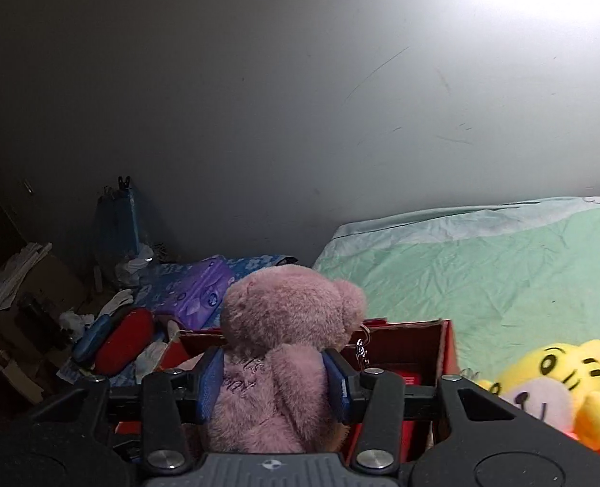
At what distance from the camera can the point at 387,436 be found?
6.2cm

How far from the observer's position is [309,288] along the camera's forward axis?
5.73 inches

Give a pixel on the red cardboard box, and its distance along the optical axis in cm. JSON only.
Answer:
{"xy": [411, 351], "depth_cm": 26.7}

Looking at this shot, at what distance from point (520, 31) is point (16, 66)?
1.39m

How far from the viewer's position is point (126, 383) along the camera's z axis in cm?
56.6

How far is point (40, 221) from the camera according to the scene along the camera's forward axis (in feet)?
4.99

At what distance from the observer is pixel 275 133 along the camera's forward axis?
2.091 ft

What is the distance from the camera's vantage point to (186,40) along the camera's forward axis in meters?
0.57

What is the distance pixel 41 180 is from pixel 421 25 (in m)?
1.51

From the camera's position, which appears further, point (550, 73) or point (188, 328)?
point (188, 328)

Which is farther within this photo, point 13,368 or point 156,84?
point 13,368

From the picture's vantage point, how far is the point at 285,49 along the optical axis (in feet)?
1.70

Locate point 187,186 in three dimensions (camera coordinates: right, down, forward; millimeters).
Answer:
(-272, -142, 835)

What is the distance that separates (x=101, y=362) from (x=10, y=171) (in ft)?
4.83

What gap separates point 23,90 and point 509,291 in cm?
145.5

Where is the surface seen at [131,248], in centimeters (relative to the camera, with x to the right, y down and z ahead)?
(-47.0, 0.9, 92.0)

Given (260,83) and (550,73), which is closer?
(550,73)

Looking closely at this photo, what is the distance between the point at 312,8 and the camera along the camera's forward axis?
0.46 m
